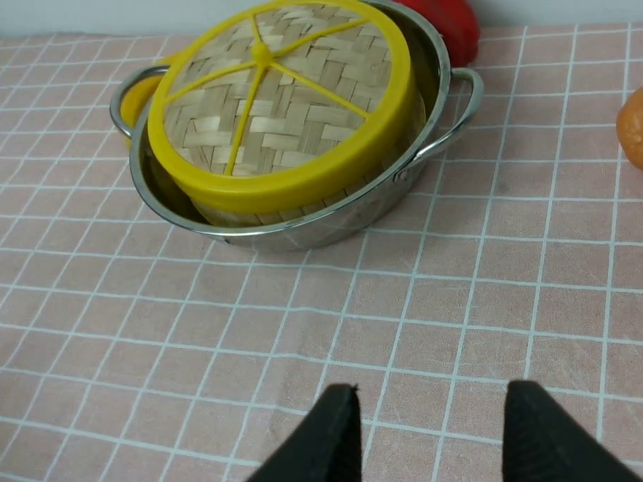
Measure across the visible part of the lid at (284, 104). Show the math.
Physical span ≈ 21.2 cm
Edge pixels: (154, 150), (409, 60)
Span in pixels = √((409 - 154)² + (150 - 60)²) = 270 px
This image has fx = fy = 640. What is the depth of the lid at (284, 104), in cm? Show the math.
Depth = focal length × physical span / span in pixels = 640 × 21.2 / 270 = 50.3 cm
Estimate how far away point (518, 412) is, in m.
0.10
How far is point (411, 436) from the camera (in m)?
0.42
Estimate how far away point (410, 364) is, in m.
0.45
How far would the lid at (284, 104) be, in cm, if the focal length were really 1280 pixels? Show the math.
Depth = focal length × physical span / span in pixels = 1280 × 21.2 / 270 = 100.5 cm
